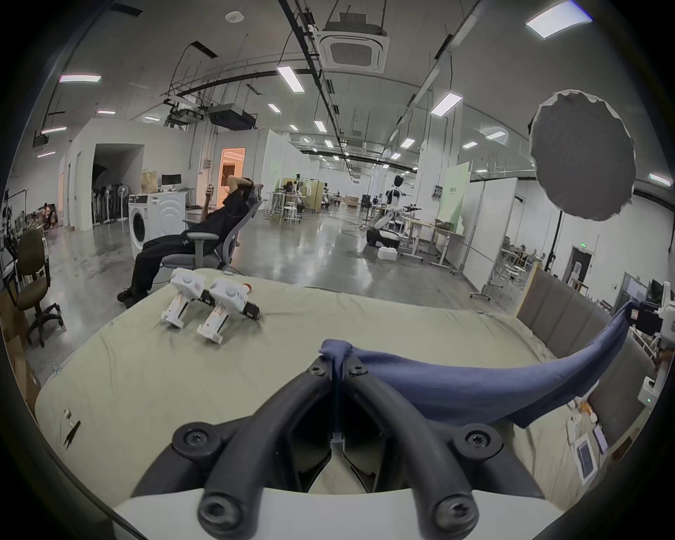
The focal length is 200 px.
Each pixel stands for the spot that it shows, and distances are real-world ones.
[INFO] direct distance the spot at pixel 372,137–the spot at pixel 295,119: 3.0 m
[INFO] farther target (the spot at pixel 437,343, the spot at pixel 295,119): the spot at pixel 295,119
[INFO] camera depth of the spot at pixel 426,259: 3.8 m
